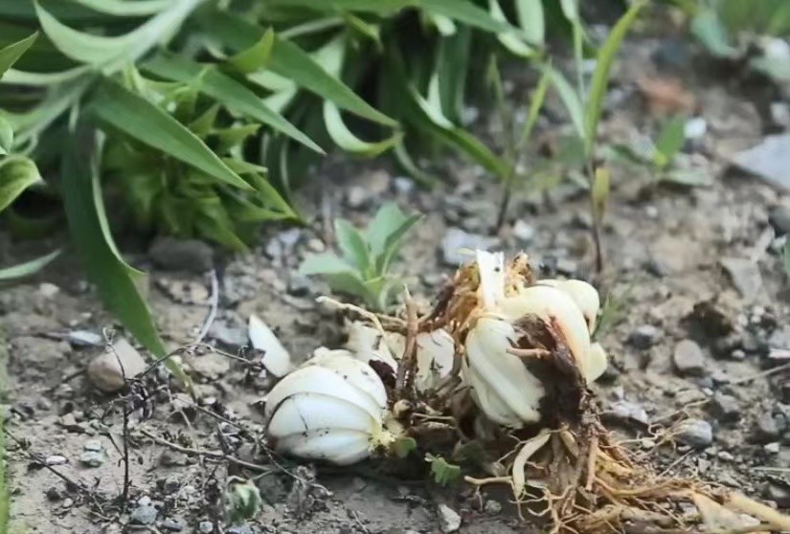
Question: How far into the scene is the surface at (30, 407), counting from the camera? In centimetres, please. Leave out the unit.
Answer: 79.8

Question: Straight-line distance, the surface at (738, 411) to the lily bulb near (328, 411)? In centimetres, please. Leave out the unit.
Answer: 17.5

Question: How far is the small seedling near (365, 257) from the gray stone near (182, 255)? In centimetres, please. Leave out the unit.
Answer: 9.3

